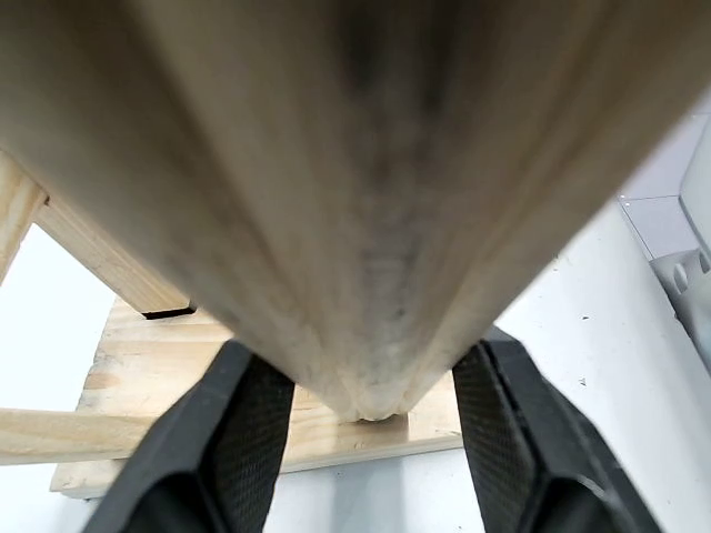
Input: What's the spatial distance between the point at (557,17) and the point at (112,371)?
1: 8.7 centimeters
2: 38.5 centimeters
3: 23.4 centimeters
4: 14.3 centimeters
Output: 3
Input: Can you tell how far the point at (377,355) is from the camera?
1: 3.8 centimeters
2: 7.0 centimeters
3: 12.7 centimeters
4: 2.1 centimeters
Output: 2
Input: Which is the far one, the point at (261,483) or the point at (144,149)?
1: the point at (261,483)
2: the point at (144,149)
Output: 1
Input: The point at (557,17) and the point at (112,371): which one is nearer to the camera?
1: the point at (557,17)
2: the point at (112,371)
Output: 1
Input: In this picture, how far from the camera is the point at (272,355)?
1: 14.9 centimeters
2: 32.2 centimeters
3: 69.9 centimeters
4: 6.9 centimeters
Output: 4
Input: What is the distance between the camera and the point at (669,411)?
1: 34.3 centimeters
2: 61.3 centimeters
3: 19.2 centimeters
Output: 3
